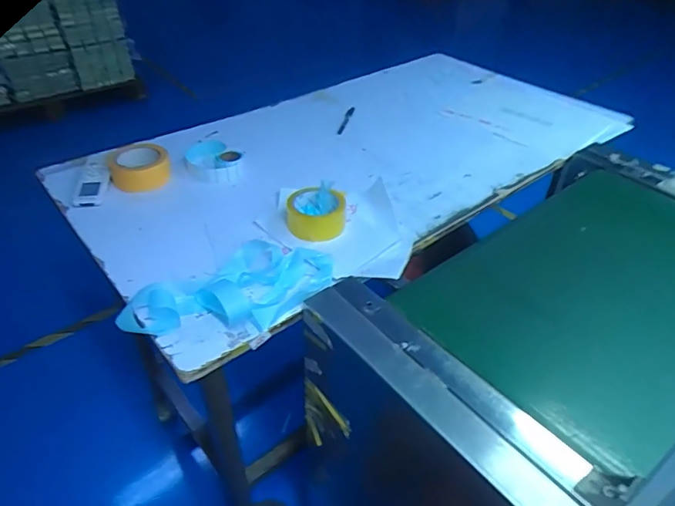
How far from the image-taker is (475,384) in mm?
574

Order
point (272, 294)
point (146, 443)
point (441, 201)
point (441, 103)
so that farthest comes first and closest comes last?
point (146, 443) → point (441, 103) → point (441, 201) → point (272, 294)

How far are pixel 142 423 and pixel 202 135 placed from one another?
3.188 feet

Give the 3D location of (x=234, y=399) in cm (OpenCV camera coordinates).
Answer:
(-33.5, 47.6, 159.3)

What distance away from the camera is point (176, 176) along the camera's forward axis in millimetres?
944

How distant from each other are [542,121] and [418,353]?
89.6 centimetres

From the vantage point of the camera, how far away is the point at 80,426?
155.9 centimetres

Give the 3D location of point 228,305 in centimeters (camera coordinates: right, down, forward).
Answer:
(-14.6, 7.1, 65.4)

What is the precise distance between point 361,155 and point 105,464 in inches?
49.57

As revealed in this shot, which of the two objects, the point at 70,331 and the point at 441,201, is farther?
the point at 70,331

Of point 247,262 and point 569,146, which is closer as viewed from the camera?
point 247,262

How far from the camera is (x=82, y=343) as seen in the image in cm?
161.7

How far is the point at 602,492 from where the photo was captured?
0.47 meters

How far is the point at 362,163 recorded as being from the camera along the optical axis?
1057 millimetres

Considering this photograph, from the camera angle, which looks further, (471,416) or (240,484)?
(240,484)

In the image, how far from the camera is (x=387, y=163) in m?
1.05

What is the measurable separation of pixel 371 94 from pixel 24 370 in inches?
54.90

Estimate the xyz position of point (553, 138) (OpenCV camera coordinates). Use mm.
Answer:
(530, -281, 1198)

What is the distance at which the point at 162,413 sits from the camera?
1.40 metres

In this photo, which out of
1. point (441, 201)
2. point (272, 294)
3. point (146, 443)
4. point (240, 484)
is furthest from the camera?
point (146, 443)

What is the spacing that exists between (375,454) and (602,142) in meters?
0.87

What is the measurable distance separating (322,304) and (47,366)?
4.366 ft

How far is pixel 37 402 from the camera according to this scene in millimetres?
1558
